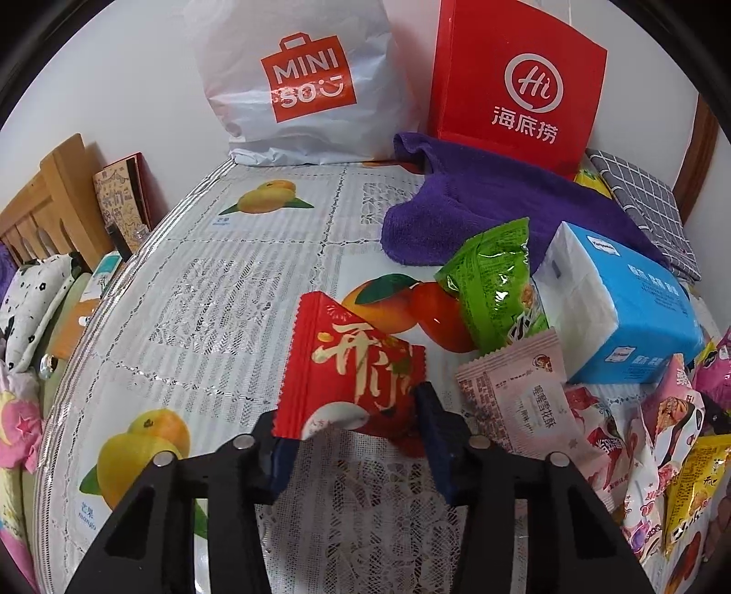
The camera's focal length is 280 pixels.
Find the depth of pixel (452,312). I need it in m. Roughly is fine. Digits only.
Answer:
0.16
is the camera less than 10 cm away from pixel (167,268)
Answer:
no
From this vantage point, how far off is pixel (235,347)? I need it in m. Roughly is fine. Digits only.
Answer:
0.14
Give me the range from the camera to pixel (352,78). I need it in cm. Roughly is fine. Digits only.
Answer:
21
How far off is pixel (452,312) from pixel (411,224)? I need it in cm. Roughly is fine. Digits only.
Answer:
6
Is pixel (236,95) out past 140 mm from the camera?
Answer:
yes
